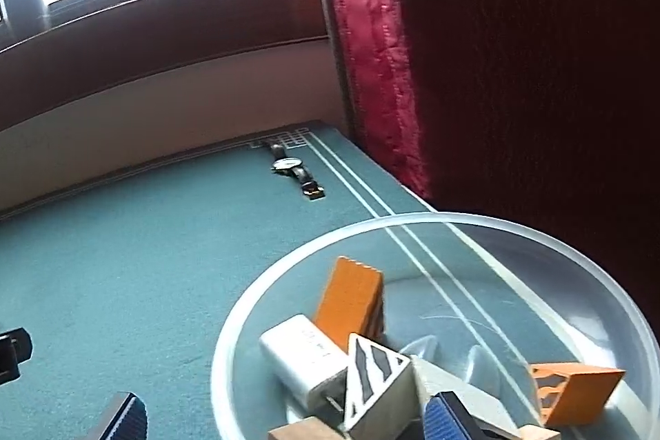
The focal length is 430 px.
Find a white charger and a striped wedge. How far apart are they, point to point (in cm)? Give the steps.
White charger: at (303, 356), depth ≈ 20.5 cm
Striped wedge: at (375, 383), depth ≈ 17.5 cm
Offset in the image plane ≈ 3.1 cm
Depth offset = 20.5 - 17.5 = 3.0 cm
Straight-line distance = √(offset in the image plane² + depth offset²) = √(3.1² + 3.0²) = 4.3 cm
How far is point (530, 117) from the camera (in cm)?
35.9
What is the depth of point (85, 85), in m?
0.498
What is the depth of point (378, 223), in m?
0.277
